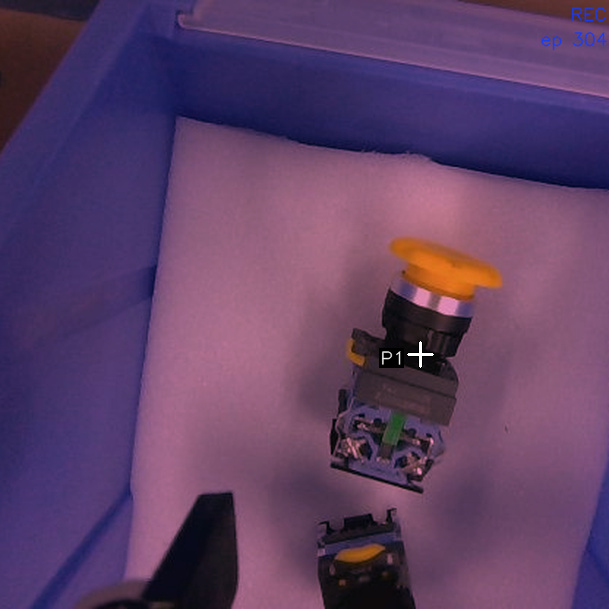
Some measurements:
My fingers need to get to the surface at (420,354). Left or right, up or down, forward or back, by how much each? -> 2 millimetres to the left, 21 millimetres up and 59 millimetres forward.
